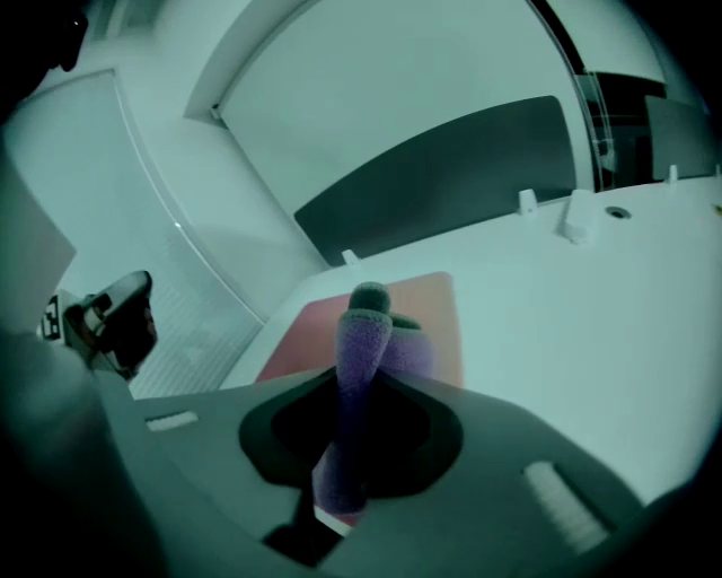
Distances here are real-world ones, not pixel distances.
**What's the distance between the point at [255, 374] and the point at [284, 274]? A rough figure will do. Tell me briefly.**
About 0.45 metres apart.

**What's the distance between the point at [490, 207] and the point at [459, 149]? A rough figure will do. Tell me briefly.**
About 0.15 metres apart.

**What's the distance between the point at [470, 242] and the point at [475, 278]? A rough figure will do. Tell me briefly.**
About 0.12 metres apart.

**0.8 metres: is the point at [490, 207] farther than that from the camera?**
no

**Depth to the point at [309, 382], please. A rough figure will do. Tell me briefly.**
About 0.08 metres from the camera.

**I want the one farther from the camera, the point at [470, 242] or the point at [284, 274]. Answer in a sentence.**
That would be the point at [284, 274].

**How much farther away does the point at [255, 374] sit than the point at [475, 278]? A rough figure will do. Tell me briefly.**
Something like 0.14 metres.

